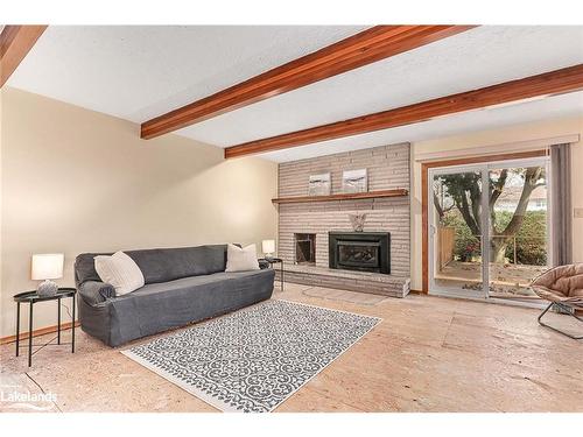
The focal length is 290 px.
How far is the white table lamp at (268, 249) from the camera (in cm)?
543.8
